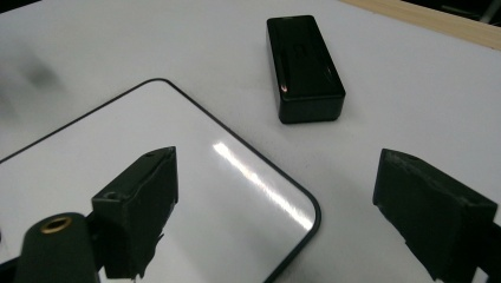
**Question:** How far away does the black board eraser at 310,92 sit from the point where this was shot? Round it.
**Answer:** That's 20 centimeters.

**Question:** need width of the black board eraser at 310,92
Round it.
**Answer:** I'd estimate 5 centimeters.

